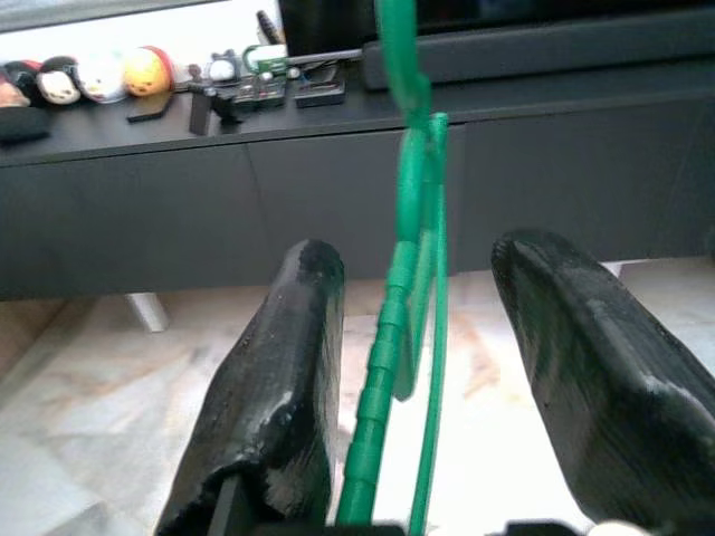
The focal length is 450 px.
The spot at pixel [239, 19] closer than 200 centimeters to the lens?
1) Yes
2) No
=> 1)
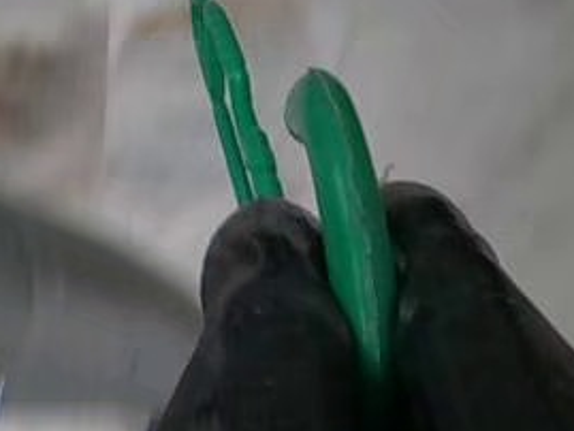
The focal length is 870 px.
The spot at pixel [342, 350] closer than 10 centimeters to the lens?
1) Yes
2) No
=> 1)
